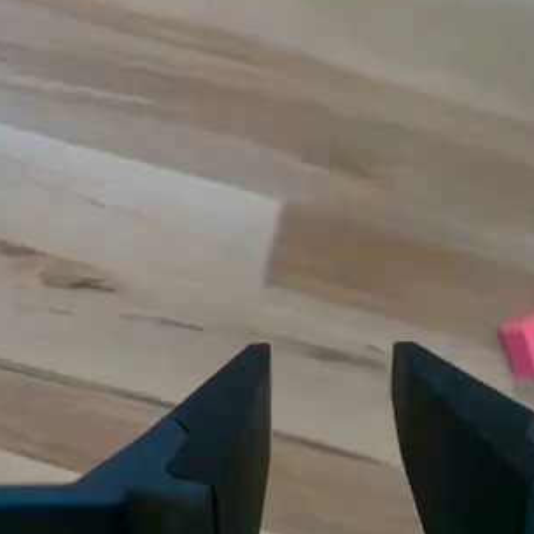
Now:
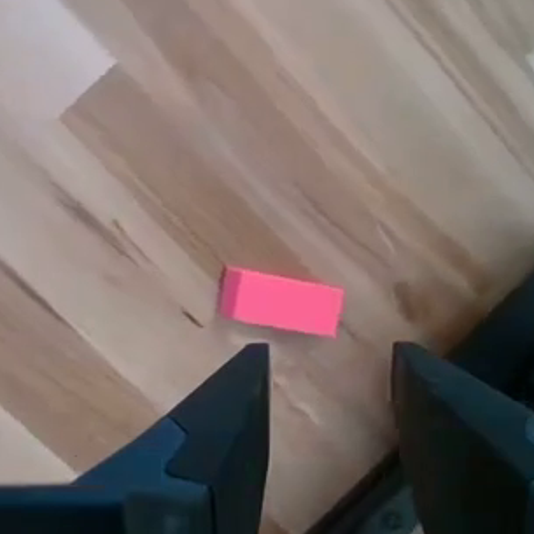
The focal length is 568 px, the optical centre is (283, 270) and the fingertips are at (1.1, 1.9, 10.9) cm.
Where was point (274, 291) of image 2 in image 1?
out of view
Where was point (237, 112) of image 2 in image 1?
[424, 174]
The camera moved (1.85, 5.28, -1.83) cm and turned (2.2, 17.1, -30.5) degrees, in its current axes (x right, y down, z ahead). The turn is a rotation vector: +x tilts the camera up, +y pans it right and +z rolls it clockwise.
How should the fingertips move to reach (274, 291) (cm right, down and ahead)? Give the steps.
Same point in image 1: out of view, so can't triangulate
Depth: about 24.0 cm
Right of the camera = (x - centre x) * depth / focal length = (274 - 283) * 24.0 / 568 = -0.4 cm
Down from the camera = (y - centre y) * depth / focal length = (291 - 270) * 24.0 / 568 = 0.9 cm
From the fingertips = (right, down, depth) - fingertips = (-0.4, 0.9, 24.0) - (1.1, 1.9, 10.9) = (-1.5, -1.0, 13.1) cm
If I closed now, would that point be between the fingertips? no
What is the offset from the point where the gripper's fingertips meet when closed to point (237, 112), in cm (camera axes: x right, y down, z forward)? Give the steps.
Same point in image 1: (424, 174)
Lens distortion: small
Corrected for the turn = (424, 174) rotated by (-2.2, -17.1, 30.5) degrees = (281, 237)
Disparity in y = 237 - 112 = 125 px
Pixels from centre = 237 - 270 = -33 px
Depth = (focal length * move down - pixels from centre * move ahead) / disparity = (568 * 5.28 - (-33) * (-1.83)) / 125 = (2999.04 - 60.39) / 125 = 2938.65 / 125 = 23.5 cm
Right of the camera = (x - centre x) * depth / focal length = (237 - 283) * 23.5 / 568 = -1.9 cm
Down from the camera = (y - centre y) * depth / focal length = (112 - 270) * 23.5 / 568 = -6.5 cm
From the fingertips = (right, down, depth) - fingertips = (-1.9, -6.5, 23.5) - (1.1, 1.9, 10.9) = (-3.0, -8.4, 12.6) cm
If I closed now, would that point be between the fingertips? no
